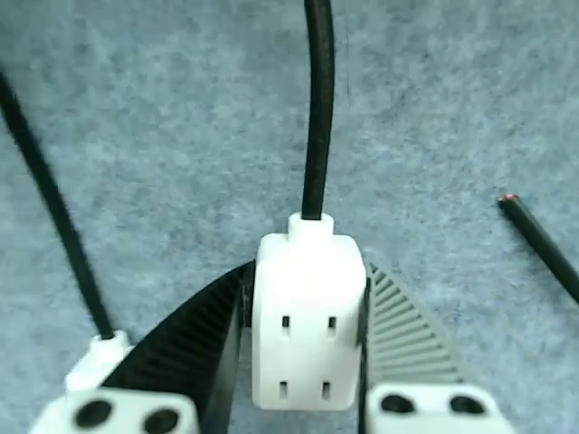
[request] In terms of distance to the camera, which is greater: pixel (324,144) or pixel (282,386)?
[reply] pixel (282,386)
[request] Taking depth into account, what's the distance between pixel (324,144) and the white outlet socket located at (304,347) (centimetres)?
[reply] about 5.4 cm
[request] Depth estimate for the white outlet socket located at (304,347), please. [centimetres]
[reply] about 11.0 cm
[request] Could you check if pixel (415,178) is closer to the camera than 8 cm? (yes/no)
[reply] no
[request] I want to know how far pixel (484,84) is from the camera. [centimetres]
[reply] about 10.0 cm
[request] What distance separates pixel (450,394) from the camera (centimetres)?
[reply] about 7.5 cm
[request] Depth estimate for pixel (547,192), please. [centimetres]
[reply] about 11.0 cm
